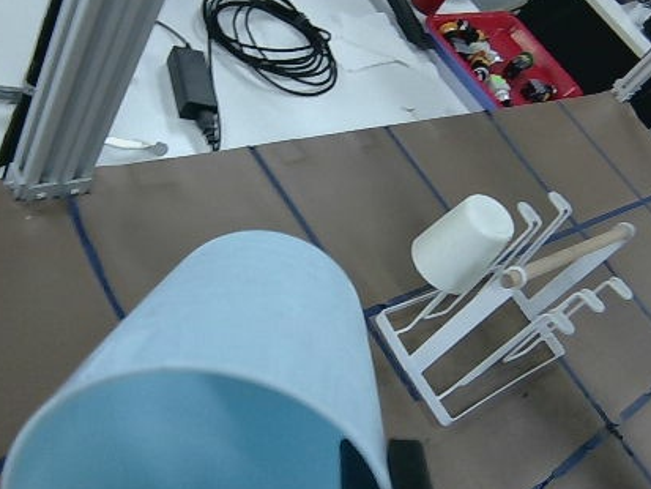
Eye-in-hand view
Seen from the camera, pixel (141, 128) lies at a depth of 89 cm.
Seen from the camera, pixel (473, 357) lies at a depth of 81 cm.
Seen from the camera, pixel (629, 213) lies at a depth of 121 cm.
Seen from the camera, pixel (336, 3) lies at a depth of 134 cm.
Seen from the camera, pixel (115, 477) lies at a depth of 17 cm.
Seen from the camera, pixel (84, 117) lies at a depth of 59 cm.
